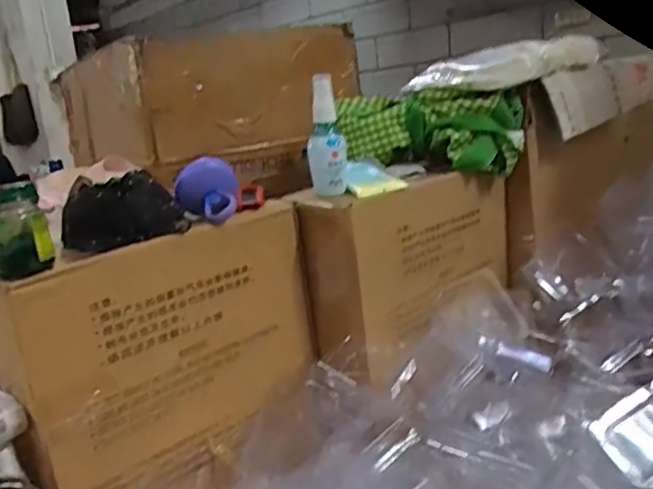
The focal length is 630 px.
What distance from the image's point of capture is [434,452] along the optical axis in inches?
21.70

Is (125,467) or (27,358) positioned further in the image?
(125,467)

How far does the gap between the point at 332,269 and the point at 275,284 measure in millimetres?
58

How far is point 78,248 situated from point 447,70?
46.1 cm

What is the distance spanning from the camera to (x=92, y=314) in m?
0.491

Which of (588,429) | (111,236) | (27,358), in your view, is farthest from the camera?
(588,429)

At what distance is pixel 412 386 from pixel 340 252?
145 millimetres

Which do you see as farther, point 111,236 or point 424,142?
point 424,142

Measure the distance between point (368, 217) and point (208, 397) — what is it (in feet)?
0.742

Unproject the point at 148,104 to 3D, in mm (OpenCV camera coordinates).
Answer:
(-216, -170, 760)

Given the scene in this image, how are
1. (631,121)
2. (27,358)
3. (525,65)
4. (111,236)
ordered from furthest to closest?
(631,121)
(525,65)
(111,236)
(27,358)

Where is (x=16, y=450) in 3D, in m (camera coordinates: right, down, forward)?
(-0.245, 0.163, 0.495)

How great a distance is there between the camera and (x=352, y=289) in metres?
0.616

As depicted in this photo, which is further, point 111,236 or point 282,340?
point 282,340

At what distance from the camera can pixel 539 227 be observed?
789mm

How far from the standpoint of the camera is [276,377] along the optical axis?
24.82 inches

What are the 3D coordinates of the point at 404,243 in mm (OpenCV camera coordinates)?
(81, -1, 649)

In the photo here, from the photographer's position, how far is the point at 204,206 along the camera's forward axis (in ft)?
1.906

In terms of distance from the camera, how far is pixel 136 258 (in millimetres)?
517

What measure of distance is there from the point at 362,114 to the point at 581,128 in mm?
266

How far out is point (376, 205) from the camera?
2.023 feet

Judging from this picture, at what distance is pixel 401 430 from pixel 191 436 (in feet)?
0.624

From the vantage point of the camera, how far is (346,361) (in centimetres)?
62.0
